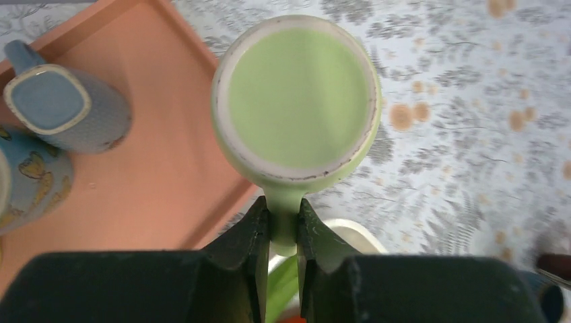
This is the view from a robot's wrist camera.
Scanning sideways across the image, starting from which edge, left or right, would the orange tray seen at (159, 191) turn up later?
Answer: right
If you listed the objects in the order a Hebrew reader scans a line, which comes first, the green mug seen at (296, 87) or the butterfly-printed mug seen at (36, 168)?
Answer: the green mug
If the green mug seen at (296, 87) and the butterfly-printed mug seen at (36, 168) traded places, would the butterfly-printed mug seen at (36, 168) then be on the right or left of the green mug seen at (296, 87) in the photo?
Answer: right
